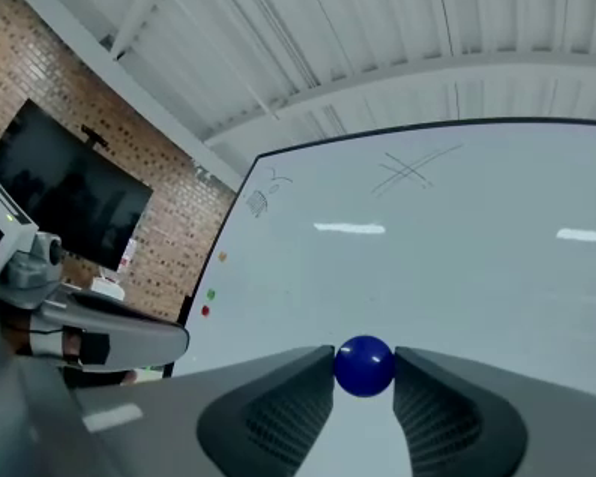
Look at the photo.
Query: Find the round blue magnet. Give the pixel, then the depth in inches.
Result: 367,365, 4 inches
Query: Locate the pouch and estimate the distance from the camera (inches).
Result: I'd need a view that shows the pouch, and this one doesn't.
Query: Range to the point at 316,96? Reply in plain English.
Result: Looking through the camera, the point at 316,96 is about 79 inches away.
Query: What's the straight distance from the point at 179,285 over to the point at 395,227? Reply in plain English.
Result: A string stretched from the point at 179,285 to the point at 395,227 would measure 128 inches.
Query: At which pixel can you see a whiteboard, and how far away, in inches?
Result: 484,240, 13 inches
